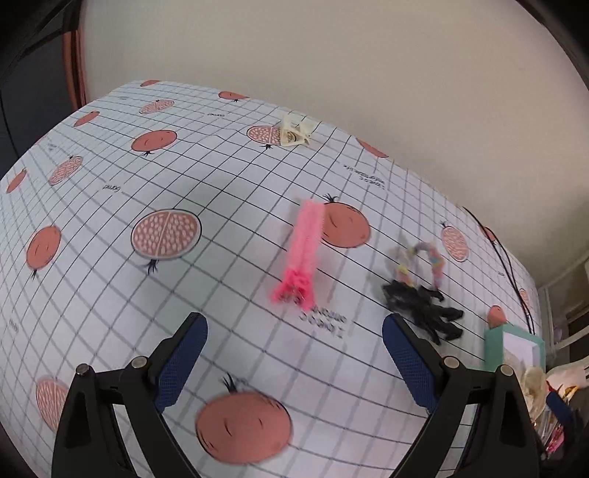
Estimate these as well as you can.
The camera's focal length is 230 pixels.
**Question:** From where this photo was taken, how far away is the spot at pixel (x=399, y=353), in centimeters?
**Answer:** The spot at pixel (x=399, y=353) sits about 8.8 cm away.

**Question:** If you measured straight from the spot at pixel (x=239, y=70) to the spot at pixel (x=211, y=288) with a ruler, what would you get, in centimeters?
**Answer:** 47.5 cm

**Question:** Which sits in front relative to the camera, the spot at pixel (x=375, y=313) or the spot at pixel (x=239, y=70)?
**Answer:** The nearer one is the spot at pixel (x=375, y=313).

